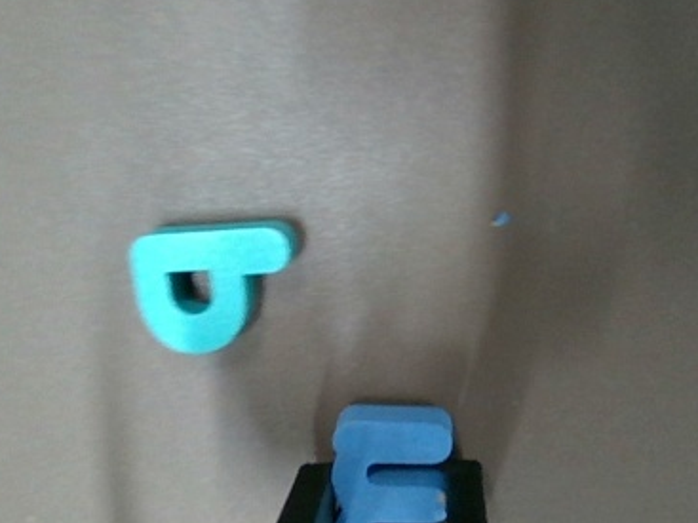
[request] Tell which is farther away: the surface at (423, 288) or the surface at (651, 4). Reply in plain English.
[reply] Of the surface at (423, 288) and the surface at (651, 4), the more distant from the viewpoint is the surface at (423, 288).
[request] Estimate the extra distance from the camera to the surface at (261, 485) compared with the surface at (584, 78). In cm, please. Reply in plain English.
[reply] The depth offset of the surface at (261, 485) relative to the surface at (584, 78) is 3.4 centimetres.
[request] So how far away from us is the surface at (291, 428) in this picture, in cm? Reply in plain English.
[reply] The surface at (291, 428) is at a depth of 16.4 centimetres.
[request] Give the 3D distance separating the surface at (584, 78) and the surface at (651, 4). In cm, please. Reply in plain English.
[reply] Measured in 3D, the distance from the surface at (584, 78) to the surface at (651, 4) is 1.8 centimetres.
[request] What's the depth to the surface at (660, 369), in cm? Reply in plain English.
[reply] From where the picture was taken, the surface at (660, 369) is about 14.7 centimetres away.
